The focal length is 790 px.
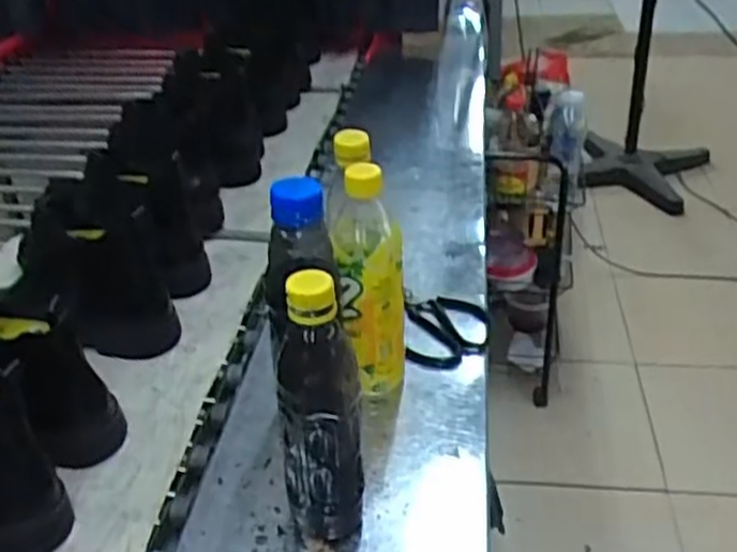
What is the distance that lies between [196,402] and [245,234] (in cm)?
35.1

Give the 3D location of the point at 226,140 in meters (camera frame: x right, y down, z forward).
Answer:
(-0.202, -0.192, 1.116)

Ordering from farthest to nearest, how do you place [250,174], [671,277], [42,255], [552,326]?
1. [671,277]
2. [552,326]
3. [250,174]
4. [42,255]

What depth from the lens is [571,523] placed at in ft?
4.750

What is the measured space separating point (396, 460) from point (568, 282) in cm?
104.4

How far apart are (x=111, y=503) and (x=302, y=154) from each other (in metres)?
0.774

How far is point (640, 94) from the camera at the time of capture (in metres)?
2.342

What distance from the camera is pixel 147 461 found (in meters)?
0.700

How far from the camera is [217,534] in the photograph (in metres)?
0.588

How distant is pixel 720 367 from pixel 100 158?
4.870 feet

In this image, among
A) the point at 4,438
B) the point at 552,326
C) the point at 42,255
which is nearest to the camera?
the point at 4,438

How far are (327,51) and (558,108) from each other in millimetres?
522

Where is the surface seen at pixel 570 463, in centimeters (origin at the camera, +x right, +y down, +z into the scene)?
(40.2, 37.4, 156.6)

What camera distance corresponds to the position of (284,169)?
1240 mm

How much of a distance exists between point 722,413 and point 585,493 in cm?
39.2

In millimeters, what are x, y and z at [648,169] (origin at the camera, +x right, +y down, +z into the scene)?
(900, -342, 2524)

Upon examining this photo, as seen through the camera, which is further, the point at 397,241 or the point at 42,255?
the point at 42,255

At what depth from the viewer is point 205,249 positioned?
971 millimetres

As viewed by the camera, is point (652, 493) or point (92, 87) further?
point (92, 87)

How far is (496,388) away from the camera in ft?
5.504

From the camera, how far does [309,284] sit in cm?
48.1

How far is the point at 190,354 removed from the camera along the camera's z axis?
0.830m

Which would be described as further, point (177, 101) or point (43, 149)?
point (43, 149)
